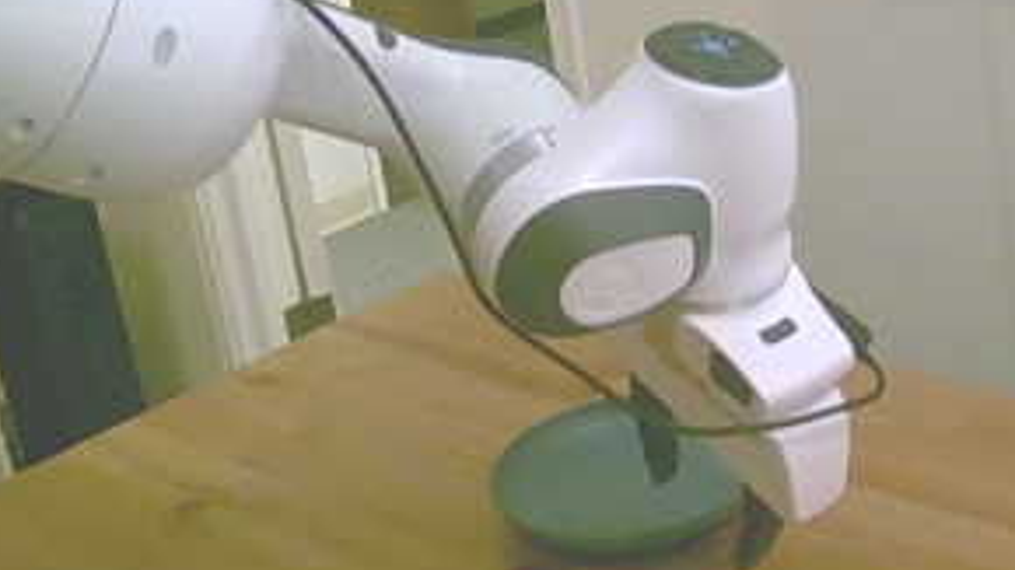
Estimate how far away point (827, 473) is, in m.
0.720
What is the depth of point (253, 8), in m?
0.516
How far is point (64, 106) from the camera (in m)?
0.464
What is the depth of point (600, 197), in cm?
62.6
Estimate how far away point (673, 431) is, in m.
0.866
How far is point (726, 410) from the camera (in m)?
0.753
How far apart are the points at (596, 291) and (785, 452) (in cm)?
14.6
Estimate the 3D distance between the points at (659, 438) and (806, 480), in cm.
16.6
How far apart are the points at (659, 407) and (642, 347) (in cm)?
5.3
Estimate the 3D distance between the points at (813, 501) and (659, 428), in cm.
15.4
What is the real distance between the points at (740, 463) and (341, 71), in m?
0.309
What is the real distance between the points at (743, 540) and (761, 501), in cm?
4.9
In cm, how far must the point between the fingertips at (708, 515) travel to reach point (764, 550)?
5.3
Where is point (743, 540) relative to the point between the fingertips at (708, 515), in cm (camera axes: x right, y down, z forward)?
1.8, -0.1, -5.4
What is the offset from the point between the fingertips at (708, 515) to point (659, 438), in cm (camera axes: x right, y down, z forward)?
-3.1, -4.8, 0.0
